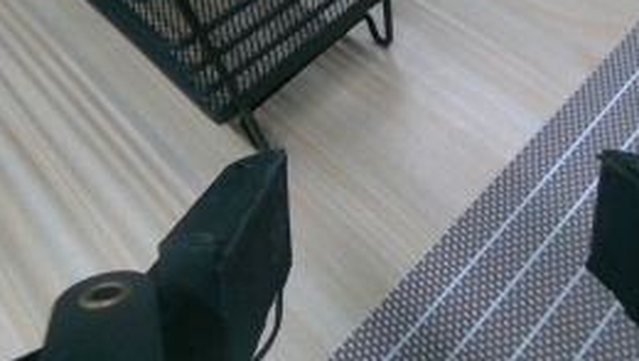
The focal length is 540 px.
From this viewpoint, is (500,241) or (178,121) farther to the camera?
(178,121)

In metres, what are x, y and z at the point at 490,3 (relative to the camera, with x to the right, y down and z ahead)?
(0.069, -0.072, 0.206)

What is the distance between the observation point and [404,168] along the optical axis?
0.588 ft

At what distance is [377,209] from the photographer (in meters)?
0.17

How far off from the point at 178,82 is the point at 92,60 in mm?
85

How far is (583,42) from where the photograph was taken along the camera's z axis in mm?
188

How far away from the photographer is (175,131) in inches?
8.16

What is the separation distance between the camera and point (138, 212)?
193 millimetres

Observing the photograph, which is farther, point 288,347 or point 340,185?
point 340,185

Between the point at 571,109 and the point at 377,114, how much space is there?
0.07 m

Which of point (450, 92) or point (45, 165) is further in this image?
point (45, 165)

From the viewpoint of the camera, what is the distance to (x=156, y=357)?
57 millimetres

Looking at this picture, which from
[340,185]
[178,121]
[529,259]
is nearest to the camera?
[529,259]

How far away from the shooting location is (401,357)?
0.15m

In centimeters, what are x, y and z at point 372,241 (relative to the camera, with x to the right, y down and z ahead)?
(1.7, 1.9, 17.0)

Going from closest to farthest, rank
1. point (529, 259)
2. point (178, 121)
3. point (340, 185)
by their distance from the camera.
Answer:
point (529, 259) < point (340, 185) < point (178, 121)

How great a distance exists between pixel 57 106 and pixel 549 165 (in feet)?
0.62

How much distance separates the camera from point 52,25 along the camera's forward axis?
25.0 centimetres

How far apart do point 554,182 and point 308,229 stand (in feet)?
0.27

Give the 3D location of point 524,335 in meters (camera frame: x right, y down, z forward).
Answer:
(0.058, 0.044, 0.146)

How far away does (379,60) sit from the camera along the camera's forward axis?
20.4 centimetres

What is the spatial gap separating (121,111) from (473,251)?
0.472 ft

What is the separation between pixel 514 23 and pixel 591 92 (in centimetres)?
4.2
